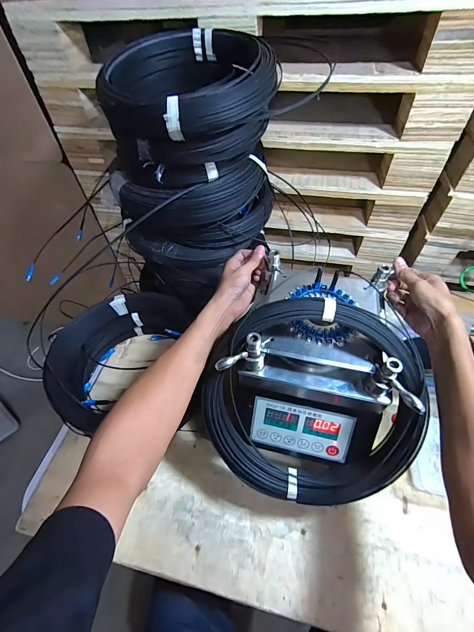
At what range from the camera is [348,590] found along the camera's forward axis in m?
0.46

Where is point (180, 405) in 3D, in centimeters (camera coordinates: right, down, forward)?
(-7.1, 11.2, 37.0)

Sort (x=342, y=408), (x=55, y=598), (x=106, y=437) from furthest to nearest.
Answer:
(x=342, y=408)
(x=106, y=437)
(x=55, y=598)

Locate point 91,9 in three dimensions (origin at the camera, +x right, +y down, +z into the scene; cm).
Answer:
(-31.5, -66.2, 63.3)

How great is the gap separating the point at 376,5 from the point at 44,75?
76.3 cm

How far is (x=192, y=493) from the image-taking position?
1.781 ft

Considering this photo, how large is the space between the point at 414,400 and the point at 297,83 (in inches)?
26.80

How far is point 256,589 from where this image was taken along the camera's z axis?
0.46m

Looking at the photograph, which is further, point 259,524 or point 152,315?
point 152,315

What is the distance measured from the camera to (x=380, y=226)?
2.805ft

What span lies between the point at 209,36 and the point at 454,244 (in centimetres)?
79.5

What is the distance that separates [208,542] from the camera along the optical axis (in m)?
0.50

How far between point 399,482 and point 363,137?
2.445 ft

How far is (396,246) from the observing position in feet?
2.92

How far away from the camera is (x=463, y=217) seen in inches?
30.10

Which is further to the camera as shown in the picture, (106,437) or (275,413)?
(275,413)

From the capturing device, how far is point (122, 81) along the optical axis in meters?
0.56

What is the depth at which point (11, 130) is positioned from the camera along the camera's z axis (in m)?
1.27

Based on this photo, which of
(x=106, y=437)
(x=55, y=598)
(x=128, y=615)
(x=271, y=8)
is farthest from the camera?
(x=128, y=615)

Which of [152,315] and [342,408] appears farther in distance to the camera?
[152,315]

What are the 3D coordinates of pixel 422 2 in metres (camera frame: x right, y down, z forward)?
(0.326, -0.549, 0.513)

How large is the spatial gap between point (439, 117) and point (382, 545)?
83.2 centimetres

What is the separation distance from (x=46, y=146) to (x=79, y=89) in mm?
757
